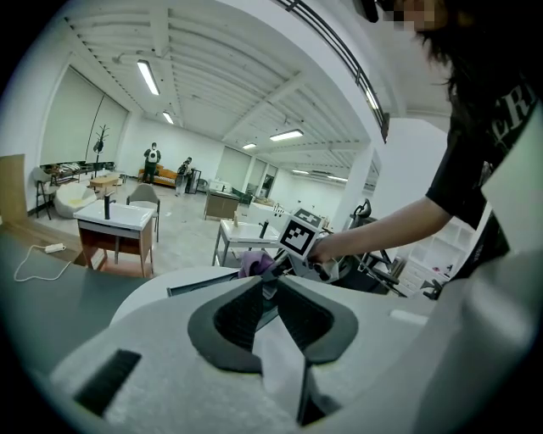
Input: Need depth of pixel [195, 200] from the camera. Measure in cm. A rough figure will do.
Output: Roughly 413 cm from the viewpoint.
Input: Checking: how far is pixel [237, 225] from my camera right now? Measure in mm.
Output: I'd say 1073 mm.
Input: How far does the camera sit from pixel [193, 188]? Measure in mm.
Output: The camera is 4686 mm from pixel [193, 188].
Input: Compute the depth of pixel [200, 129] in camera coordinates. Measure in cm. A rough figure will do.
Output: Estimated at 407 cm.
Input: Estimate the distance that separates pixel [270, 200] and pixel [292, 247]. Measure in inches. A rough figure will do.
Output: Around 177 in, point to point.
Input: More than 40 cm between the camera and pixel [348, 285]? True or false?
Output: true
